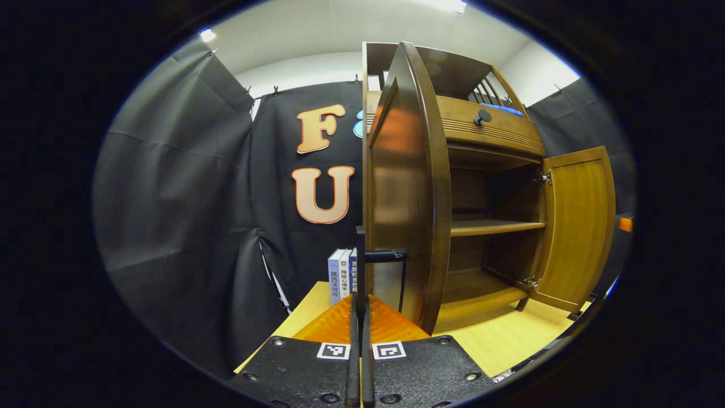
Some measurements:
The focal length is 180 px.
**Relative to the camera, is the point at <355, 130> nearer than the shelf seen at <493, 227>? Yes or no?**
No.

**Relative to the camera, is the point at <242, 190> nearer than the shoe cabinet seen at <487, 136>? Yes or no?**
No.

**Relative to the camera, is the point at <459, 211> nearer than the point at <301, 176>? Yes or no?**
Yes.

